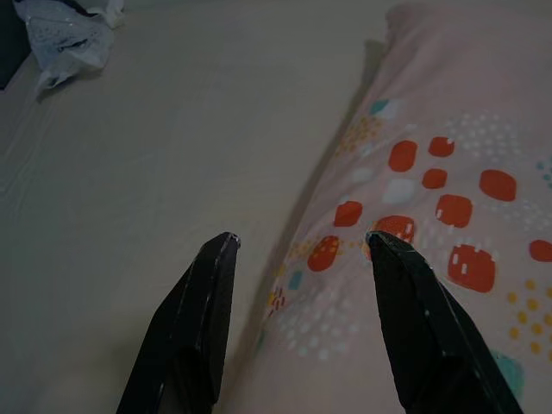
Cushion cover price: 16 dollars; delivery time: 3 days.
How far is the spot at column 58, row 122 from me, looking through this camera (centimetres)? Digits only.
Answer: 62.5
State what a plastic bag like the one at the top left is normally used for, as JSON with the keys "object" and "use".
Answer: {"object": "plastic bag", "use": "carrying or holding things"}
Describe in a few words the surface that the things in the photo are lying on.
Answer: A plain, pale, dimly lit surface.
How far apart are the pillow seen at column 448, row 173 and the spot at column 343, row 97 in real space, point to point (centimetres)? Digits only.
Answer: 31.1
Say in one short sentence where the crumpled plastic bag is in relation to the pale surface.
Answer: The crumpled plastic bag is on the pale surface, near its far left corner.
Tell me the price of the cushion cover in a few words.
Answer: 16 dollars
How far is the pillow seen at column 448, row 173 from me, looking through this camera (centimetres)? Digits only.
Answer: 30.6
